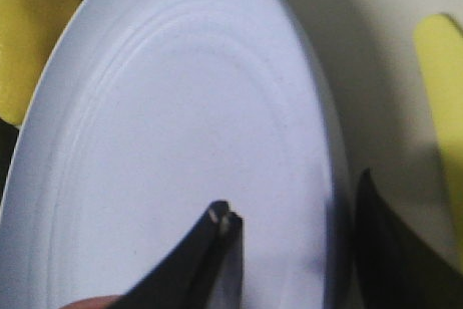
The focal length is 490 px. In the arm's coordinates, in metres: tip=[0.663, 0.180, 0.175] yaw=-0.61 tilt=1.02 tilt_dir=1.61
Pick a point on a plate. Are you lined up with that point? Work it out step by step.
Plate: at (182, 97)
Spot straight below the gripper: (372, 243)
Offset right in the image ≈ -0.087 m
Offset up in the image ≈ 0.066 m
Image right, in the arm's axes = (cos(yaw), sin(yaw)) = (cos(-0.61), sin(-0.61)) = (0.820, -0.573)
Image up, in the arm's axes = (-sin(yaw), cos(yaw)) = (0.573, 0.820)
Move = offset right × image right + offset up × image up = -0.087 × (0.820, -0.573) + 0.066 × (0.573, 0.820) = (-0.034, 0.104) m
New position = tip + move = (0.663, 0.180) + (-0.034, 0.104) = (0.629, 0.284) m
Length of the move = √((-0.034)² + 0.104²) = 0.109 m
Lined up (within 0.02 m)? 0.109 ≥ 0.02, so no
